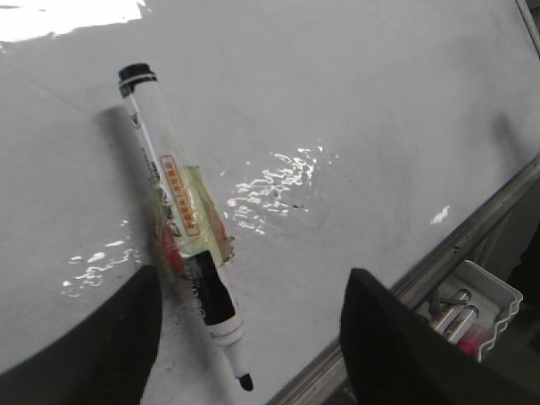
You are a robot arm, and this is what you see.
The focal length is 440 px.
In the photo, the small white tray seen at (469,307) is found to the right of the gripper.
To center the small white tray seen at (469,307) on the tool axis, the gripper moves 9.3 in right and 9.2 in down.
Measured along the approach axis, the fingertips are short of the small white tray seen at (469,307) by 11.8 in.
